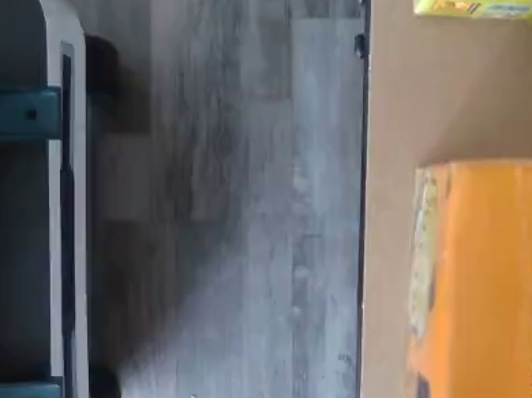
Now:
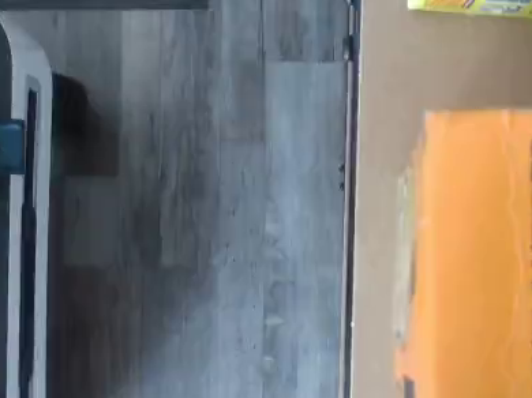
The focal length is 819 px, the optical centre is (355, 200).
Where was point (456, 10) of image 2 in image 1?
[460, 15]
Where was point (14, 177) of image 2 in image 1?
[52, 142]
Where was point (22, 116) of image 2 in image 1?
[58, 82]
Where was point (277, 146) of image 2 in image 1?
[304, 103]
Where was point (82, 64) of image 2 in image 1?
[113, 23]
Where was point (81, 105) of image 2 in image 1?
[113, 64]
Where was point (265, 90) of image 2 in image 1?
[292, 47]
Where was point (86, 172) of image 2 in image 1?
[120, 129]
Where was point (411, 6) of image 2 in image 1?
[417, 11]
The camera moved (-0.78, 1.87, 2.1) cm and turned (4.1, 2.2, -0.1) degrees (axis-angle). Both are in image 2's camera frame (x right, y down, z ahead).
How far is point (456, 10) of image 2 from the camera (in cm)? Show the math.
In image 1: (460, 15)
Lens distortion: small
Corrected for the turn = (460, 15) rotated by (-4.1, -2.2, 0.1) degrees = (427, 77)
Shift in y = 77 - 10 = 67 px
Pixels from centre = 77 - 200 = -123 px
Depth = (focal length * move down - pixels from centre * move ahead) / shift = (819 * 1.87 - (-123) * 2.1) / 67 = (1531.53 - (-258.3)) / 67 = 1789.83 / 67 = 26.7 cm
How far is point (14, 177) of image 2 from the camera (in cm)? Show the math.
In image 1: (52, 142)
Lens distortion: small
Corrected for the turn = (52, 142) rotated by (-4.1, -2.2, 0.1) degrees = (17, 200)
Shift in y = 200 - 177 = 23 px
Pixels from centre = 200 - 200 = 0 px
Depth = (focal length * move down - pixels from centre * move ahead) / shift = (819 * 1.87 - 0 * 2.1) / 23 = (1531.53 - 0) / 23 = 1531.53 / 23 = 66.6 cm
